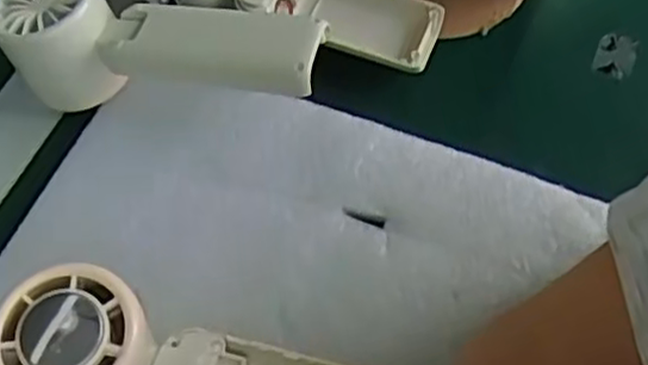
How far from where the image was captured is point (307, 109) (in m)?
0.382

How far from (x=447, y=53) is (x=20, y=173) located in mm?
228

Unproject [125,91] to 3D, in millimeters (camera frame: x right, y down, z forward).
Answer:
(-100, -46, 391)

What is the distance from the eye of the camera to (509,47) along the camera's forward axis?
42.7cm

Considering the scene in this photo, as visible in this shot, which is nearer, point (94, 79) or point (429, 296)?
point (429, 296)

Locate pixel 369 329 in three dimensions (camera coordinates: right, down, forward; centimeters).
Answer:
(2.0, 6.3, 33.7)

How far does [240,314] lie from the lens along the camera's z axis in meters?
0.339

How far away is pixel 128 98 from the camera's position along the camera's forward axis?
39.2 cm

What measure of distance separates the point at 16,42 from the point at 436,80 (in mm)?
210

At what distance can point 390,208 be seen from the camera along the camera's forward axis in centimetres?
36.5

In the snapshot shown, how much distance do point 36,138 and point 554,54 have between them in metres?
0.284

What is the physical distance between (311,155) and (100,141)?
105 millimetres

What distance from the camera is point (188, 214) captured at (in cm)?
36.7

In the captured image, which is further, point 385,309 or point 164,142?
point 164,142

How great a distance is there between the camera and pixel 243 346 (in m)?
0.314

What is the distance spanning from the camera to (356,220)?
362 mm

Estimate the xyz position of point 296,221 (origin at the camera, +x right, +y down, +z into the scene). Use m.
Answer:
(-0.013, 0.018, 0.361)

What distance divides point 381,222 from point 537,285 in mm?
74

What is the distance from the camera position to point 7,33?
1.185 ft

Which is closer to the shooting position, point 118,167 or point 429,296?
point 429,296
